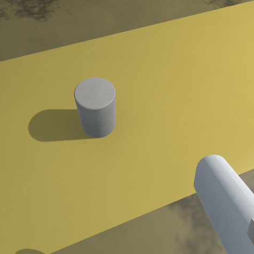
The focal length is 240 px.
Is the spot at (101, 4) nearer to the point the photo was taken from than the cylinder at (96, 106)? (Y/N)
N
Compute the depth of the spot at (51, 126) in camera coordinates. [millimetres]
218 mm
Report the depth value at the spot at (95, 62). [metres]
0.263 m
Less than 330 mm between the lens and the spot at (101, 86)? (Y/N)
Y
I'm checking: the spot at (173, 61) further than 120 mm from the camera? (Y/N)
Y
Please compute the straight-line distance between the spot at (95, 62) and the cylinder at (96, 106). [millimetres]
105 mm
